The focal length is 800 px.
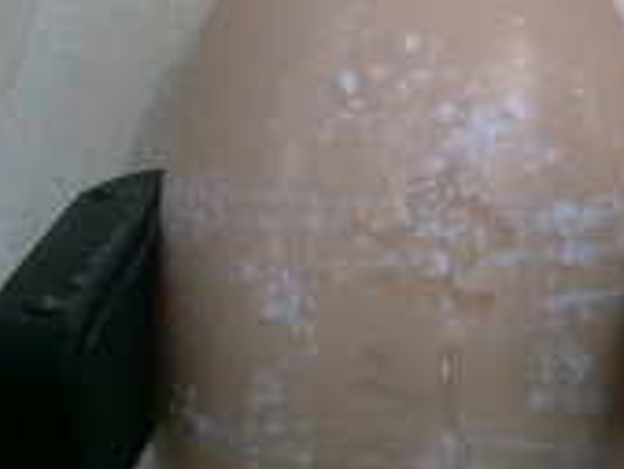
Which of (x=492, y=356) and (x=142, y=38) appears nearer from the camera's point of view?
(x=492, y=356)

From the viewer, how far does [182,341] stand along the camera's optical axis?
81 mm

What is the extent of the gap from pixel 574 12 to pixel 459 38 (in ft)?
0.05

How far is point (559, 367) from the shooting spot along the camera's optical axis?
7.6 cm

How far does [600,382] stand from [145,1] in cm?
7.8

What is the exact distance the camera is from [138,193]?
0.09 meters

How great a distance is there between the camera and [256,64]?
0.259 feet

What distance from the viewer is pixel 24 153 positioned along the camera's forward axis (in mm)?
115

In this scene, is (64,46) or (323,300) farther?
(64,46)

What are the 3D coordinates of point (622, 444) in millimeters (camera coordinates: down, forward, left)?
(21, 80, -31)

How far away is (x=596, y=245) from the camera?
0.08m

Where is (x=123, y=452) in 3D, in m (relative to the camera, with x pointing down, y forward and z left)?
(0.021, 0.080, 0.018)

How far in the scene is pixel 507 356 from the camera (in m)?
0.07

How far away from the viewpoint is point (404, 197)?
2.89 inches

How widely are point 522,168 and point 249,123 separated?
0.03 m

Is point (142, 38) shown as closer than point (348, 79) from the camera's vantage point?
No

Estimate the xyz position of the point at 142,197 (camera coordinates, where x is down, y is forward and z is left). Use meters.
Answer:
(-0.004, 0.089, 0.019)

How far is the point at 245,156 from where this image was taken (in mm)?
77

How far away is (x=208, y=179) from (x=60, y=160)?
0.144 feet
